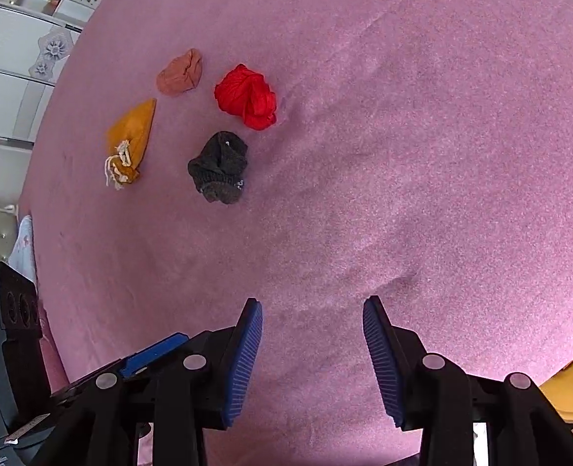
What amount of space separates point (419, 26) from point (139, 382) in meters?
0.314

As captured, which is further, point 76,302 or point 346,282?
point 76,302

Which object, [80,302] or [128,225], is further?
[80,302]

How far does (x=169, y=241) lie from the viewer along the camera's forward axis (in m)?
0.397

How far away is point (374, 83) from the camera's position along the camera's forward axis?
0.236 m

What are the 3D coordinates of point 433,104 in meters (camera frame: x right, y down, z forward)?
(0.115, -0.102, 0.204)

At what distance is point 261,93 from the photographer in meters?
0.262

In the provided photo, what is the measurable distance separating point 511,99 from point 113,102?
0.719 metres

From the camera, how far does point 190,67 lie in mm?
359

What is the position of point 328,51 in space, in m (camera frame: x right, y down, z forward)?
(0.039, -0.182, 0.262)

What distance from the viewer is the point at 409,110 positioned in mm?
217

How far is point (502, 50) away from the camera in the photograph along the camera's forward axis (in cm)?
16.7

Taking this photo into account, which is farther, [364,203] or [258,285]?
[258,285]

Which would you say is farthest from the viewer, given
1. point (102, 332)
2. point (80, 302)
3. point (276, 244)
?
point (80, 302)

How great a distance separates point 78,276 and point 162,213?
0.475m

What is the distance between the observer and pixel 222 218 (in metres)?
0.336

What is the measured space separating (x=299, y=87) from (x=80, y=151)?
72.1 centimetres

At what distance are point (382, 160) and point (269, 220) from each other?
0.125 metres

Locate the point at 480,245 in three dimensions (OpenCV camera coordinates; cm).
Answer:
(13.6, 0.9, 18.2)

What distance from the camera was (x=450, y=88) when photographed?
0.640 feet

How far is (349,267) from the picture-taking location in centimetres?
24.5

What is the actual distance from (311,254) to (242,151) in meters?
0.131

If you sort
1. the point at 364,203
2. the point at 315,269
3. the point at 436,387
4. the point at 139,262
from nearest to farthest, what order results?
the point at 436,387
the point at 364,203
the point at 315,269
the point at 139,262
